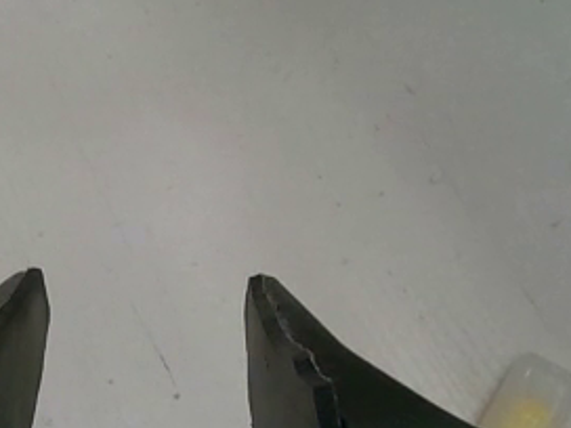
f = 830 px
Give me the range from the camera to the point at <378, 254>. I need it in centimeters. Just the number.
32.6
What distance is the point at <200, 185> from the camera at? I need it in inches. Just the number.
13.4
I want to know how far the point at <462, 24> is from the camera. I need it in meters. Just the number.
0.355
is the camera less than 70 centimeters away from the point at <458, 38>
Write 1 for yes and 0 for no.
1
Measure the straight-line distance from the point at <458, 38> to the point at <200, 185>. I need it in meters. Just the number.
0.124
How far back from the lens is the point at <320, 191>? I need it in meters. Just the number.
0.336
